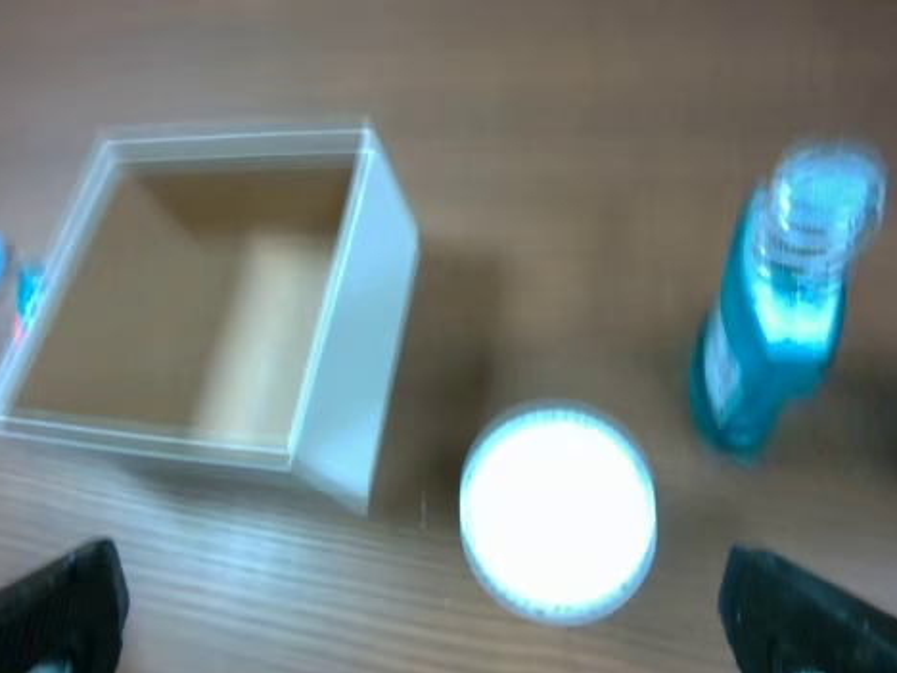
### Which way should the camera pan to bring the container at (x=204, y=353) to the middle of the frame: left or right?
left

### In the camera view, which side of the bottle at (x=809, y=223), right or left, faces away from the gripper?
right

